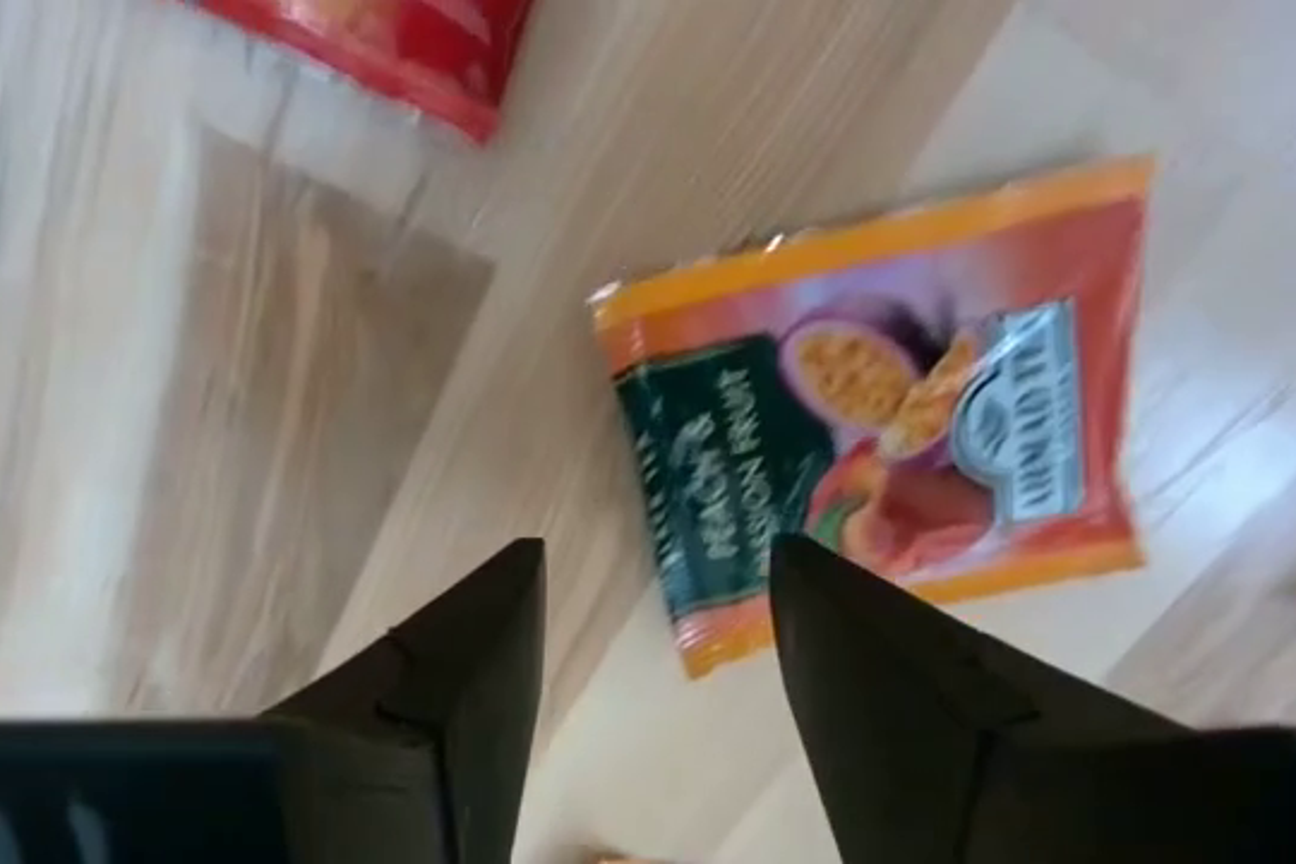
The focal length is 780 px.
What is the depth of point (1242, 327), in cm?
11.6
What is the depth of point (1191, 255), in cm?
11.1
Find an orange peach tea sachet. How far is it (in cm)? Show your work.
Pixel: (872, 368)
Endpoints: (645, 482), (1129, 361)
Span in pixels = sqrt((1129 - 645)**2 + (482 - 361)**2) = 499 px
Physical span ~ 7.3 cm
Depth = focal length * physical span / span in pixels = 780 * 7.3 / 499 = 11.4 cm
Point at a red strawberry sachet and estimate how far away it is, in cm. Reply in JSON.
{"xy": [426, 49], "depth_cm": 9.1}
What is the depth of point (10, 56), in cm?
9.1
